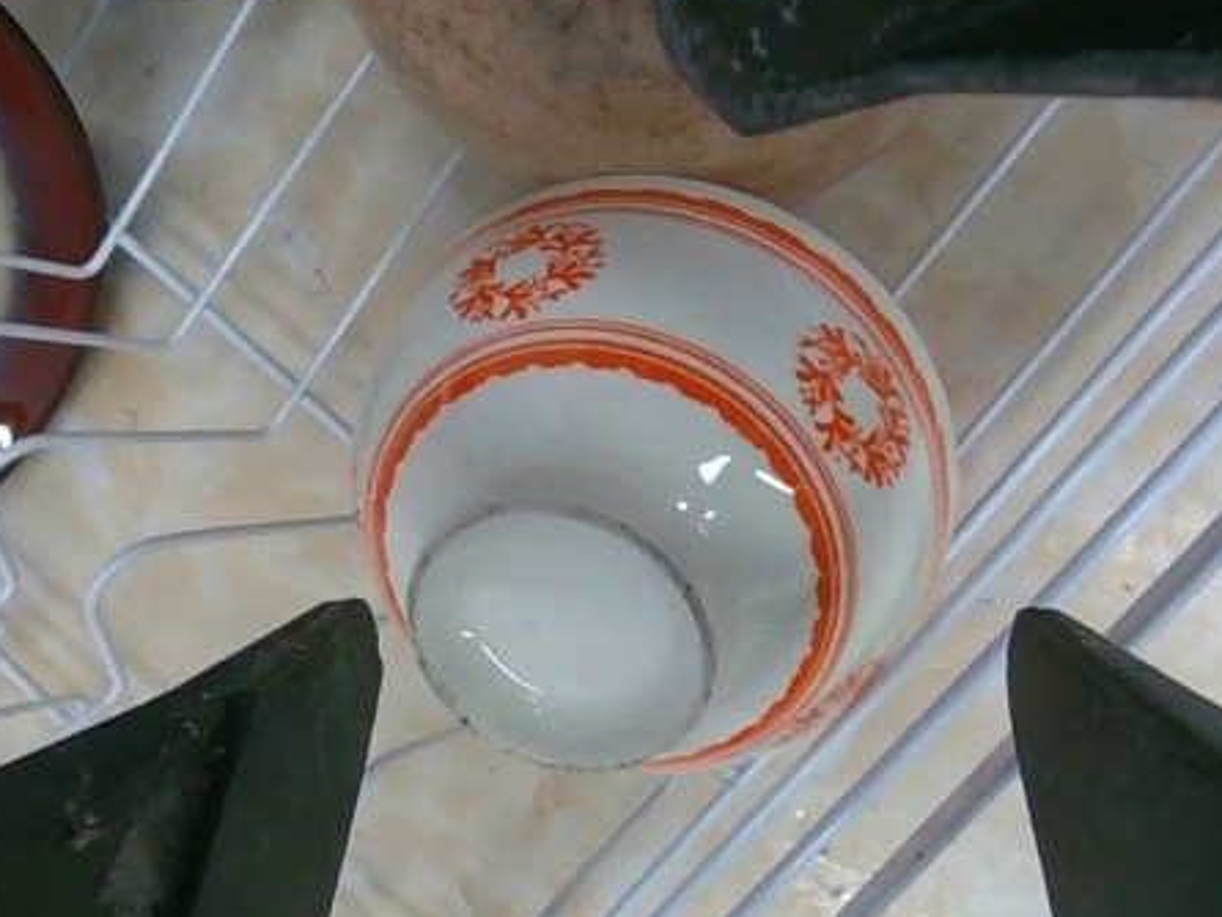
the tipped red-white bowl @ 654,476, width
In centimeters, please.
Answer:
9.7 centimeters
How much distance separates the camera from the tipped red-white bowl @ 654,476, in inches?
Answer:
6.8 inches
